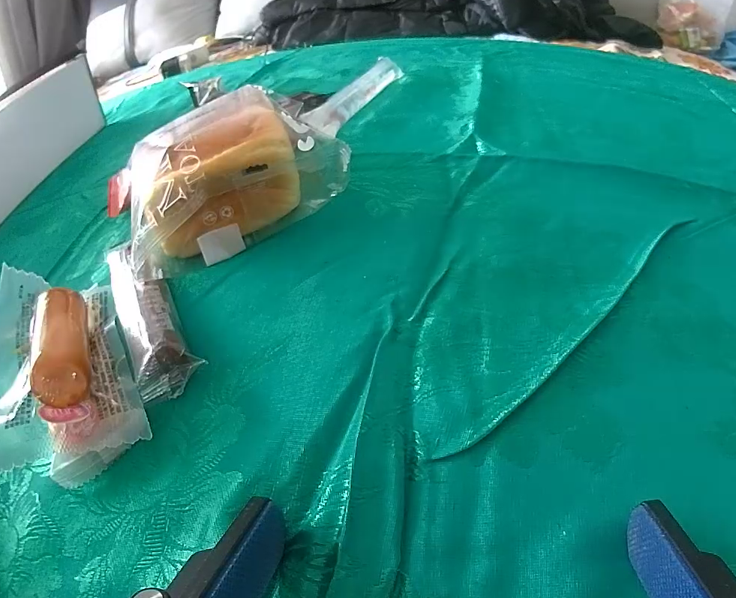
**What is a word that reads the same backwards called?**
It is called a palindrome.

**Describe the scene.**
A table covered with a shiny patterned cloth holds several packaged snacks on its left side, including bread in a clear bag. Two blue gripper fingertips show at the bottom edge. Behind the table are cushions and a black puffy item.

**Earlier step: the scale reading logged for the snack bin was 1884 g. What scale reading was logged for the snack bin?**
The logged reading was 1884 g.

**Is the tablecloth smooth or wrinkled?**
Wrinkled, with raised creases.

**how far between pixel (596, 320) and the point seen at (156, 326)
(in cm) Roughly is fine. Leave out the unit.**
16

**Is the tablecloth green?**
Yes, it is green.

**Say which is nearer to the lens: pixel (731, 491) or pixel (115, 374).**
pixel (731, 491)

